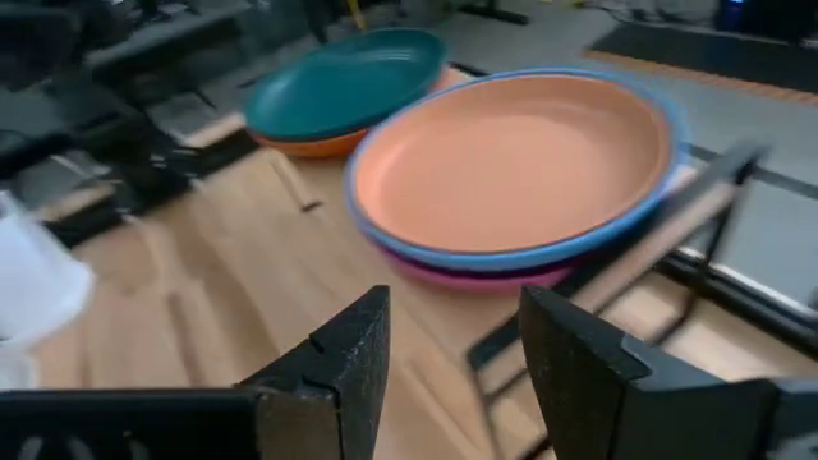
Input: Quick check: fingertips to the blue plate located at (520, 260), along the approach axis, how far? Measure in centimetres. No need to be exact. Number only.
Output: 8
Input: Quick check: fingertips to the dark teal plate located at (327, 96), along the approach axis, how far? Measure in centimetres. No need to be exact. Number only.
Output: 33
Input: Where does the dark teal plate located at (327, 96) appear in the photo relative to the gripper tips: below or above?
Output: above
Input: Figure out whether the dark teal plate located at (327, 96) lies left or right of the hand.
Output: left
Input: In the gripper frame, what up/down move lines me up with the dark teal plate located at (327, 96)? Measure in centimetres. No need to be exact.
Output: 4 up
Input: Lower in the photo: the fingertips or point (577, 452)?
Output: point (577, 452)
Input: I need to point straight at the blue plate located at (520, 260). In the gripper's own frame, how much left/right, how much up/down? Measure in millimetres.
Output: 36 right; 22 down
